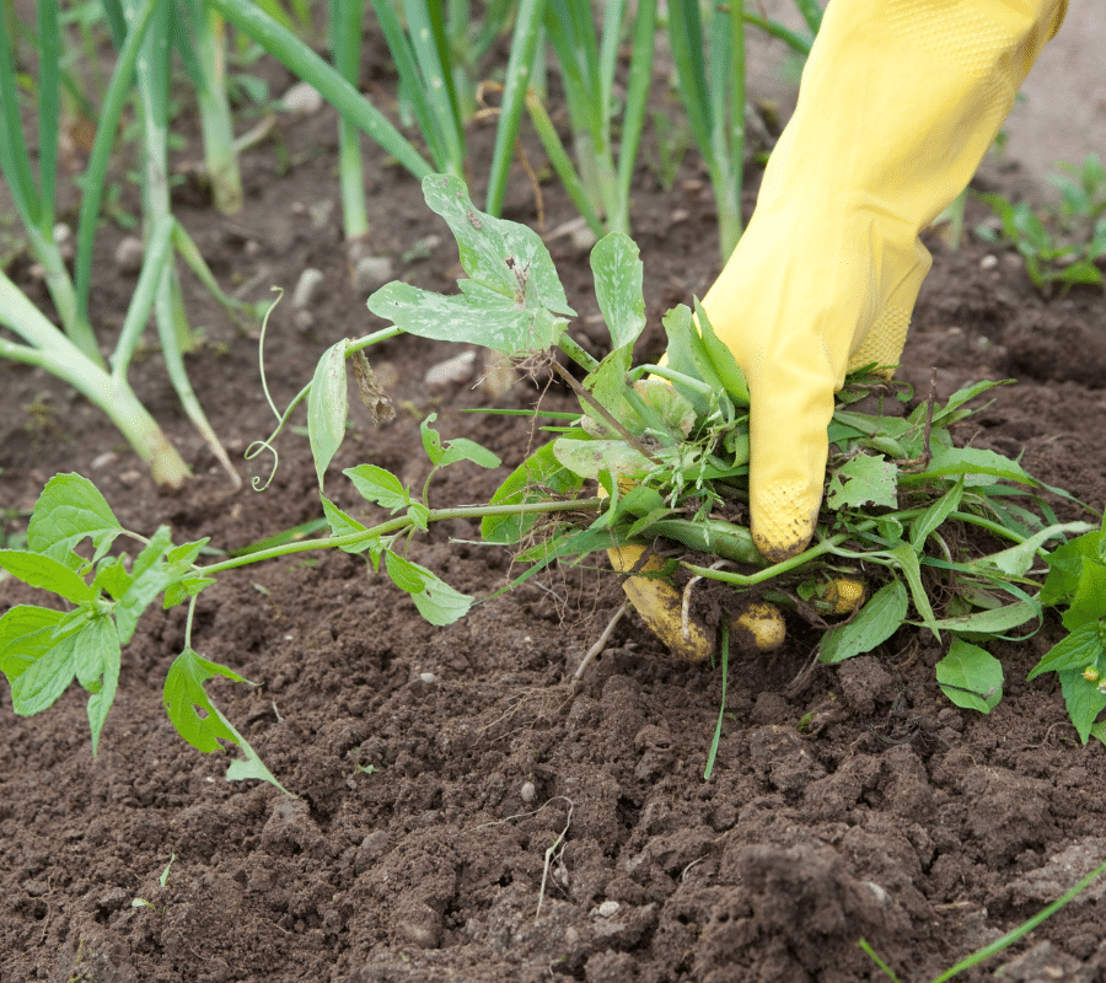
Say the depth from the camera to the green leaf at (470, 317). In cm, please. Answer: Around 53 centimeters
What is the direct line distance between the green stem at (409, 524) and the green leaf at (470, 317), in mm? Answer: Around 87 millimeters
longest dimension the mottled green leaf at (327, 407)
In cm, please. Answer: Around 5 centimeters
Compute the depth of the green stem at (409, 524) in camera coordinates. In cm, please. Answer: Around 57 centimeters
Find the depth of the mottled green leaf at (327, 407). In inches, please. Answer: Around 21 inches
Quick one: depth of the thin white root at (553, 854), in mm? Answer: Around 563 millimeters
